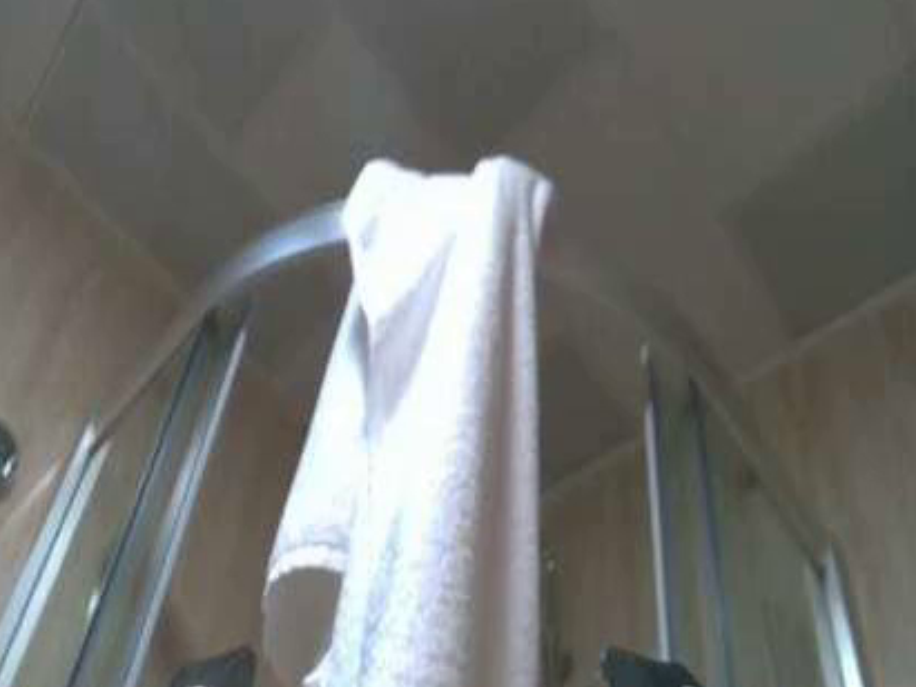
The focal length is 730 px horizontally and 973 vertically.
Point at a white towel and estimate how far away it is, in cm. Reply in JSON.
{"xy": [408, 538], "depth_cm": 46.4}
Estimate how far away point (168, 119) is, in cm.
125.3
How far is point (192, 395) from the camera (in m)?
0.905
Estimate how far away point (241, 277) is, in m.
0.945
